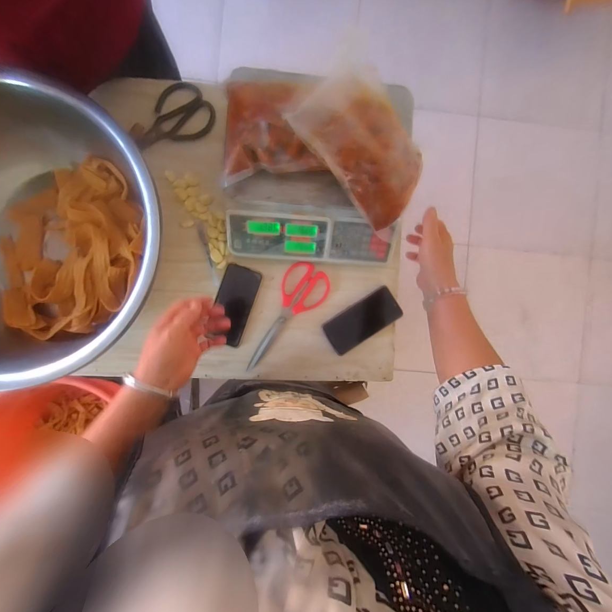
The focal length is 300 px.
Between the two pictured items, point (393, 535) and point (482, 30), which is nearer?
point (393, 535)

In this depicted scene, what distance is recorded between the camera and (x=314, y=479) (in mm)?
186

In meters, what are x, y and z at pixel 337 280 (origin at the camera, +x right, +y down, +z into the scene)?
(0.066, -0.054, 0.624)

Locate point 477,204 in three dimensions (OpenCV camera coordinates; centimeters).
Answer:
(86.1, -51.3, 148.8)

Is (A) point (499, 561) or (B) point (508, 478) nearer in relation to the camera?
(A) point (499, 561)

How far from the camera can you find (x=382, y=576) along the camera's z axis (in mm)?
168

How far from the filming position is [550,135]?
1486mm

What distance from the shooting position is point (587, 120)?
58.85 inches

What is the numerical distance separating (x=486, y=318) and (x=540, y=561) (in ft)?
5.438

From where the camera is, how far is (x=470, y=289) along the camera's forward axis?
159.7 cm

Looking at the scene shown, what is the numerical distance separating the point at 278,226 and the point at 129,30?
422mm

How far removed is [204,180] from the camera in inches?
24.30

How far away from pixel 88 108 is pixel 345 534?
0.600 m

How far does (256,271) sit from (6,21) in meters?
0.440

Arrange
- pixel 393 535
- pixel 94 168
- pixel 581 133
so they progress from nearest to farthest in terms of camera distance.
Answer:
pixel 393 535 < pixel 94 168 < pixel 581 133

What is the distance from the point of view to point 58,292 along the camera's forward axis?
0.579 m

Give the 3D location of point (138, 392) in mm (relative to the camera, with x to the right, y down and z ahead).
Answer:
(-198, 101, 349)

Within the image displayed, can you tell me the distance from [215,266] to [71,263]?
272 millimetres

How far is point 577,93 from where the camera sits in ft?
4.972

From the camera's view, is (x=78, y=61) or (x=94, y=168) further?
(x=94, y=168)

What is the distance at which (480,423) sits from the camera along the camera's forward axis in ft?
1.118

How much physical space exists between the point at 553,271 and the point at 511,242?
27.8cm

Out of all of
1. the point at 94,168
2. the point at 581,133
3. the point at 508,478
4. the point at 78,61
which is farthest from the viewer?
the point at 581,133
